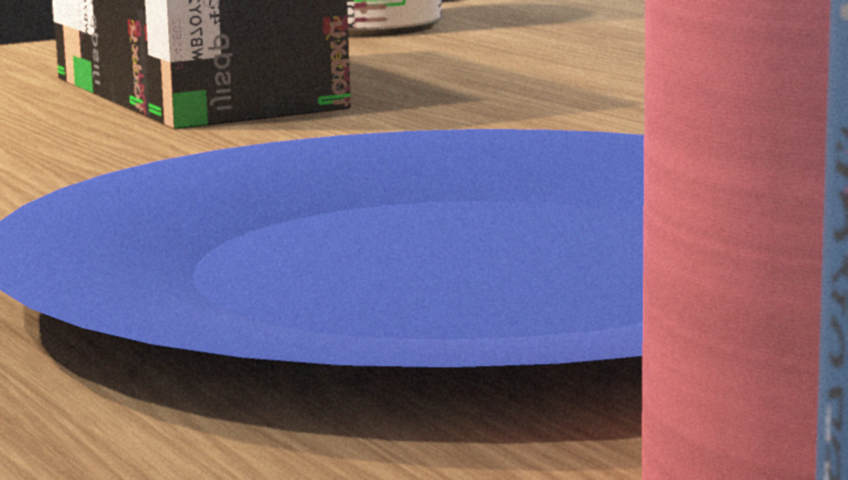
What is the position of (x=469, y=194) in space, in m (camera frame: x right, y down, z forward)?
(0.012, -0.012, 0.507)

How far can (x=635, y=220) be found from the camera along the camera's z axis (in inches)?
18.85

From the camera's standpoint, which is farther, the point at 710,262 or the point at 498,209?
the point at 498,209

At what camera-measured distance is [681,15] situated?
0.270m

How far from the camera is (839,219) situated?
0.165 meters

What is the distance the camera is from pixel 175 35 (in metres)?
0.627

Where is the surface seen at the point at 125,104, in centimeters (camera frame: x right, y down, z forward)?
(-10.7, -4.9, 67.4)

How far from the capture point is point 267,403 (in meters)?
0.360

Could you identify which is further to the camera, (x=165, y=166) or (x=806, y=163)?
(x=165, y=166)

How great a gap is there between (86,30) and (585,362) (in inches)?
14.73

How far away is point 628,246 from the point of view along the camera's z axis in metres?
0.453

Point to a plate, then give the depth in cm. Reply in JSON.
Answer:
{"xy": [353, 249], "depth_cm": 45.6}

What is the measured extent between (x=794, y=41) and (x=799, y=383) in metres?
0.048

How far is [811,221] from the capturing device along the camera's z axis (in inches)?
10.16

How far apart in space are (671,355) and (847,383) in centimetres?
12.0

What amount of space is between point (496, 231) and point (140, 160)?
159 mm

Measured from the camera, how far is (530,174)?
1.682 feet

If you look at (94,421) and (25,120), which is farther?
(25,120)
